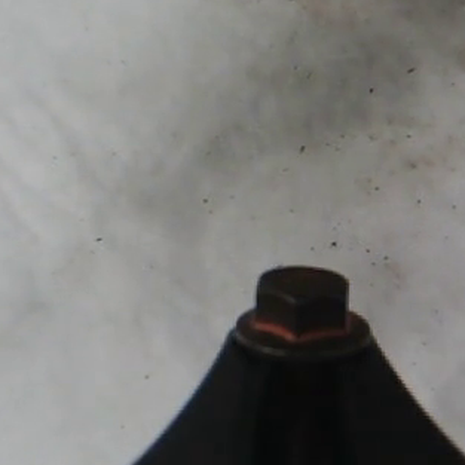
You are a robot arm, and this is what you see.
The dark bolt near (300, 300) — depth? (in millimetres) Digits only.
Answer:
102
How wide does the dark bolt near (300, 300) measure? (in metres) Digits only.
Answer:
0.013
